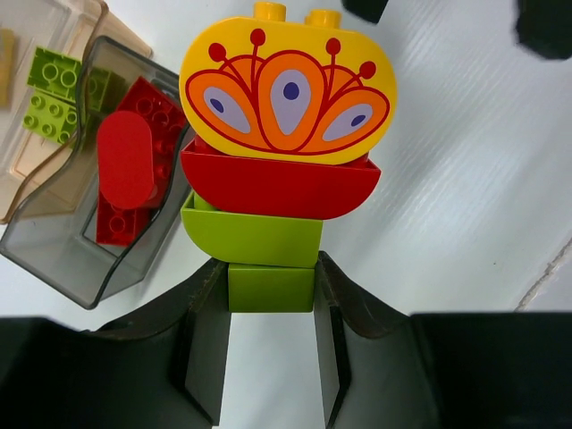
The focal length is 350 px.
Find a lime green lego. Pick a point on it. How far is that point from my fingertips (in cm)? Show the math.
Where the fingertips would meet: pixel (273, 258), depth ≈ 14.9 cm
Lime green lego: pixel (259, 290), depth ≈ 12.8 cm
Forward = object depth - fingertip depth = 12.8 - 14.9 = -2.1 cm
Right of the fingertips ≈ -0.4 cm
Down from the fingertips ≈ 0.9 cm
Straight-line distance = sqrt(forward^2 + right^2 + down^2) = sqrt((-2.1)^2 + (-0.4)^2 + 0.9^2) = 2.3 cm
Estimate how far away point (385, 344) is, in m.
0.044
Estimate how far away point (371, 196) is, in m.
0.262
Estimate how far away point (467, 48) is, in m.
0.249
